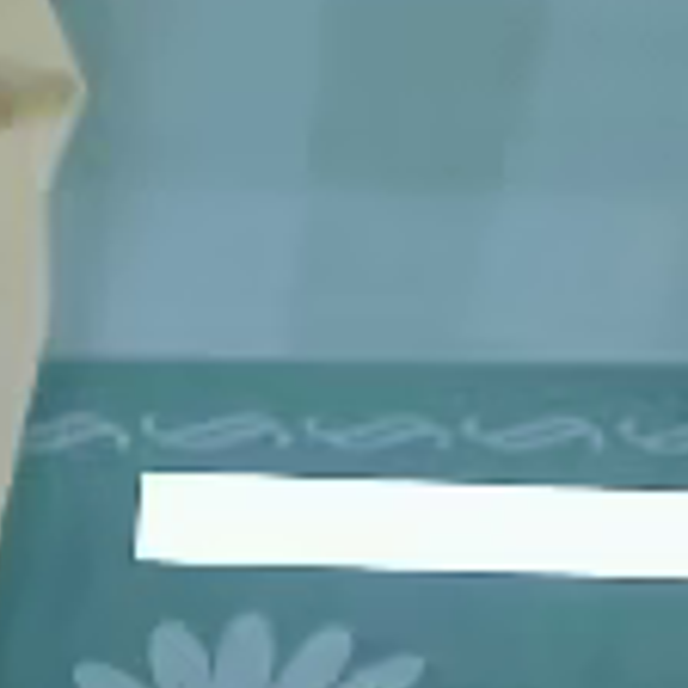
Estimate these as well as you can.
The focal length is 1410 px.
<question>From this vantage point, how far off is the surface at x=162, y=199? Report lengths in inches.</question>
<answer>11.2</answer>
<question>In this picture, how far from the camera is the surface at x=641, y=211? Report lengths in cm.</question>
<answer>31.4</answer>
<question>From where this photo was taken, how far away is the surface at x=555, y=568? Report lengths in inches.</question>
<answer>14.2</answer>
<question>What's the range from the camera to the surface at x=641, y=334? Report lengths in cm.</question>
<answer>33.1</answer>
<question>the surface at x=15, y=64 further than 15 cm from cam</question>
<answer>Yes.</answer>
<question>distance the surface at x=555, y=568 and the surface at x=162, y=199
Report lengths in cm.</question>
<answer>14.6</answer>
